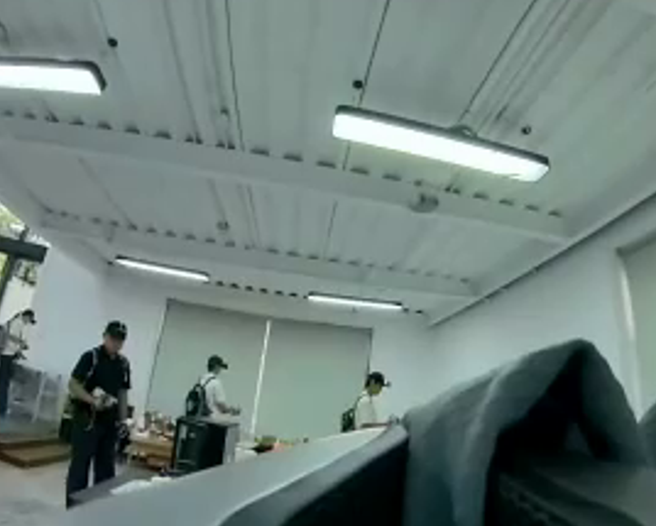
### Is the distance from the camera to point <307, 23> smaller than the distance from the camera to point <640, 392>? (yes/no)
yes

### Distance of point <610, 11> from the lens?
The distance between the camera and point <610, 11> comes out to 110 centimeters.

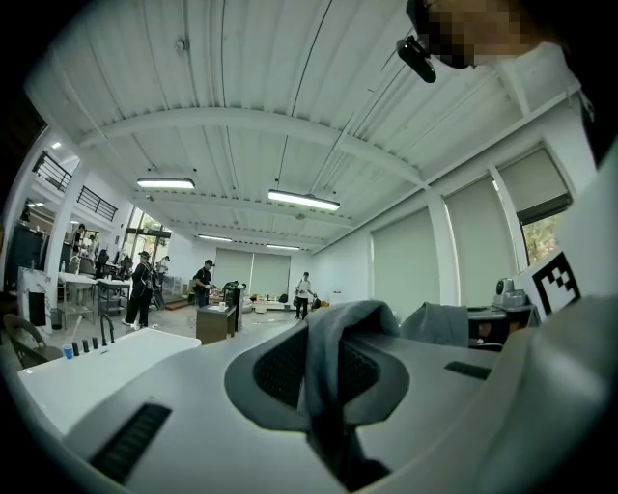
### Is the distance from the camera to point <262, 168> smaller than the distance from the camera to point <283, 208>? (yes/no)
yes

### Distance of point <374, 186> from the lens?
The distance between the camera and point <374, 186> comes out to 231 centimeters.

